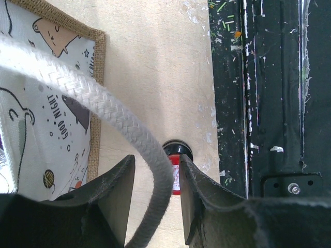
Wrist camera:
### The black cap at (179, 147) — depth?
23.3cm.

### does the point at (184, 152) sit closer to the lens than the point at (82, 51) does
No.

### Could you estimate how far the point at (280, 83) is from the camera?
23.2cm.

### Which is the closer of the two, the point at (20, 38) or the point at (293, 71)?
The point at (20, 38).

### delta depth the point at (262, 35) vs the point at (61, 22)?
7.3cm.

